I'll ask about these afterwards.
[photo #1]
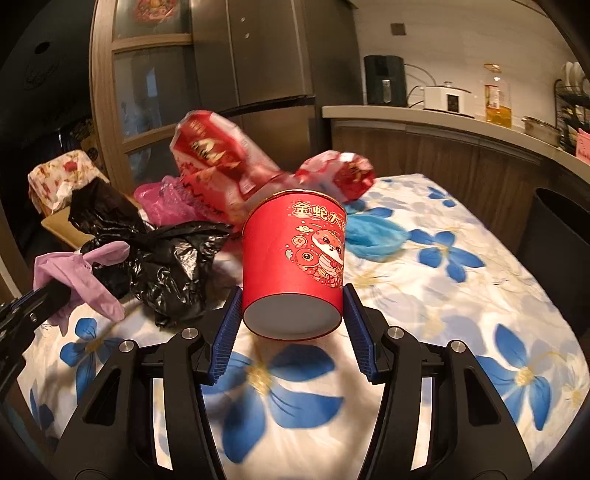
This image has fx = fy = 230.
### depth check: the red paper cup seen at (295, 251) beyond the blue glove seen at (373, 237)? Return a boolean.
False

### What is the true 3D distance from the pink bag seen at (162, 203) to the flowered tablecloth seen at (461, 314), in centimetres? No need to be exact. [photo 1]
30 cm

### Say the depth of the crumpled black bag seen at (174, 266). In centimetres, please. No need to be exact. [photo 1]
15 cm

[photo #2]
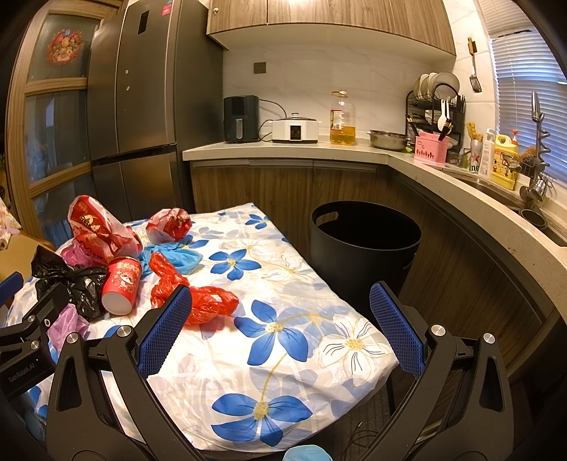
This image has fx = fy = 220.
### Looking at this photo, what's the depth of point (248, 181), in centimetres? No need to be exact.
100 cm

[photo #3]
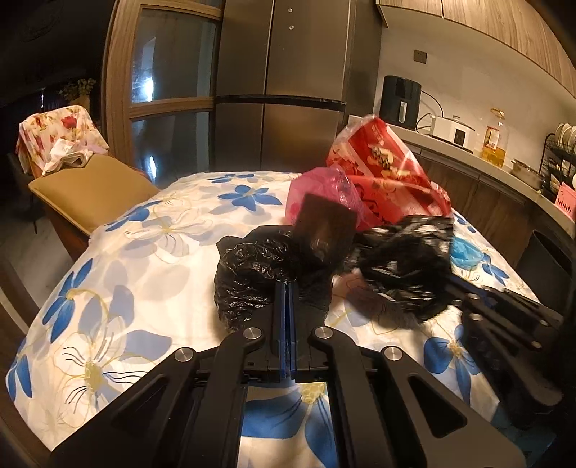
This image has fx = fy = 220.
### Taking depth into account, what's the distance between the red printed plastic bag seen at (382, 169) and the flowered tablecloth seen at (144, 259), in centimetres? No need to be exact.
26 cm

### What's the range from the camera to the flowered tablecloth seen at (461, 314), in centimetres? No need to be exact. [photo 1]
14 cm

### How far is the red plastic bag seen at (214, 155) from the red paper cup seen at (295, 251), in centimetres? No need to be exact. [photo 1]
14 cm

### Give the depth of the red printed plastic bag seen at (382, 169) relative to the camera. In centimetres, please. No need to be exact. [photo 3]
21 cm

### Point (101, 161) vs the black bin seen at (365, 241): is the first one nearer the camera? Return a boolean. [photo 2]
False

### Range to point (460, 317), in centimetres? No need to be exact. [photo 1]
14 cm

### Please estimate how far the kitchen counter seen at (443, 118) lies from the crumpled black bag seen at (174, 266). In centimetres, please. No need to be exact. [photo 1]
86 cm

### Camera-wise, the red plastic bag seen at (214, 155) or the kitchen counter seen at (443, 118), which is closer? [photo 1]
The red plastic bag

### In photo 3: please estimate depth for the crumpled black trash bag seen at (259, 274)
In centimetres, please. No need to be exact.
12 cm

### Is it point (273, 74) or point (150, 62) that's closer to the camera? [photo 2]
Point (150, 62)

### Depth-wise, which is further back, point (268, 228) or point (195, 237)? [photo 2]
Point (268, 228)

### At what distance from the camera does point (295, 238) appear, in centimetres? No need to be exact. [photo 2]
110 cm

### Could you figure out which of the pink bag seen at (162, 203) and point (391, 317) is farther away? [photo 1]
The pink bag seen at (162, 203)

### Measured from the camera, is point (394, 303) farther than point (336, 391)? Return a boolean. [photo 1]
True

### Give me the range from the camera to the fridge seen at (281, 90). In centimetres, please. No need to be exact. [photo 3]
82 cm

